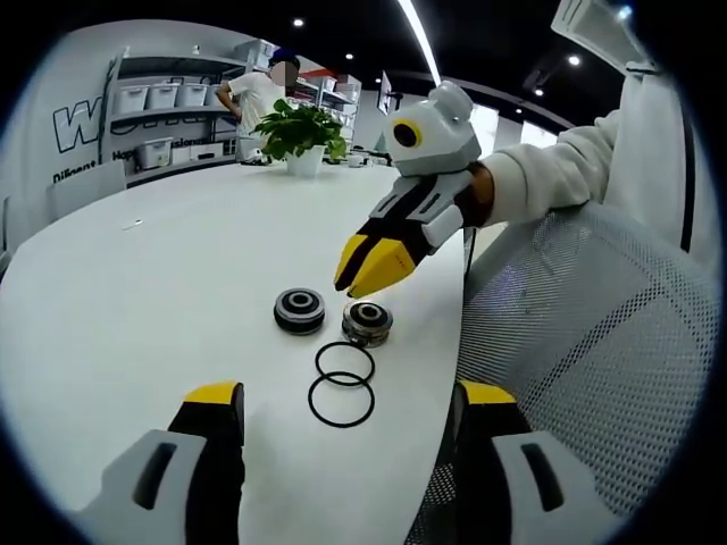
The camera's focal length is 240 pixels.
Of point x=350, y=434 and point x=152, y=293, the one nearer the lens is point x=350, y=434.
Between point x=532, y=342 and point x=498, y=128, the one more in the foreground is point x=532, y=342.
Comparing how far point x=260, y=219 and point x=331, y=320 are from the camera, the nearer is point x=331, y=320.
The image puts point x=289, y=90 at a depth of 2640 millimeters.
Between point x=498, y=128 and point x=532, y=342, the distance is 5774 millimeters.
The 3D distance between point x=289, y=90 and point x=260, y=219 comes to 3570 millimeters.
